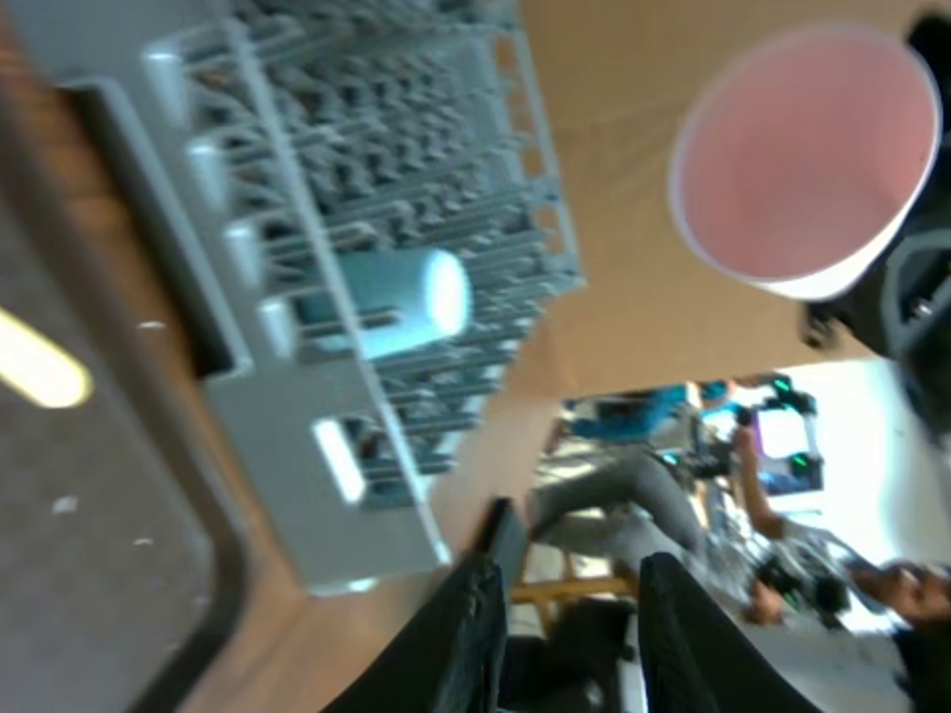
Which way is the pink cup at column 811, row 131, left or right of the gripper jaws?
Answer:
right
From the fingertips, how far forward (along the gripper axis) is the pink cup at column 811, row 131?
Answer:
0.16 m
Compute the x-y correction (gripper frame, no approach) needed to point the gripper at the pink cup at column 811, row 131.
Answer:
right 0.08 m, up 0.05 m
